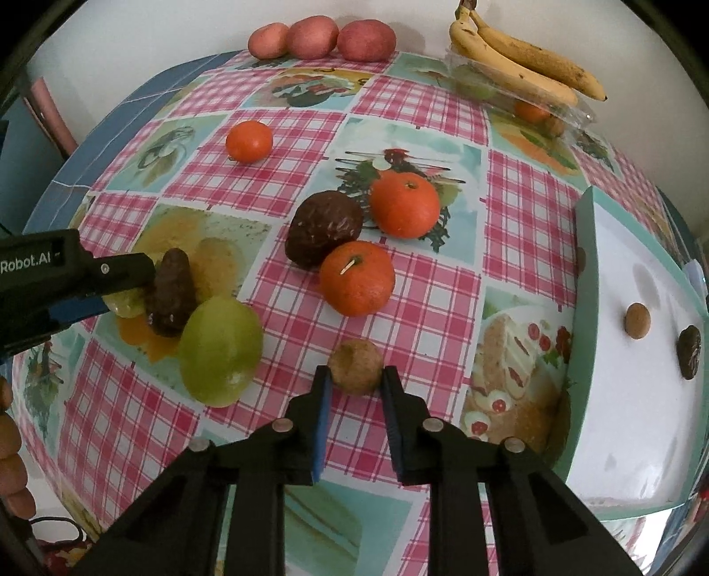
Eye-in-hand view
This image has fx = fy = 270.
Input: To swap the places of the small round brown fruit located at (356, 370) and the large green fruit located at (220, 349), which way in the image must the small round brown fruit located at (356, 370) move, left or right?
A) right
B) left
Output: B)
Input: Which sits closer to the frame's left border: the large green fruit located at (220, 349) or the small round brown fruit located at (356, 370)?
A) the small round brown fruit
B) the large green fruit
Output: B)
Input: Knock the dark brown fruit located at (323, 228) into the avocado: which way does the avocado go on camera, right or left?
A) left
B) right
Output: A)
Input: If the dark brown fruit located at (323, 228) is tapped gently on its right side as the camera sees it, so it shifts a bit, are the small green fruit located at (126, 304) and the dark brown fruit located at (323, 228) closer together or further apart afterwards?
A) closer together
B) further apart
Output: A)
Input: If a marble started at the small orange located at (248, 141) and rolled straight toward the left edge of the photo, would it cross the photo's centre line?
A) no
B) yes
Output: A)
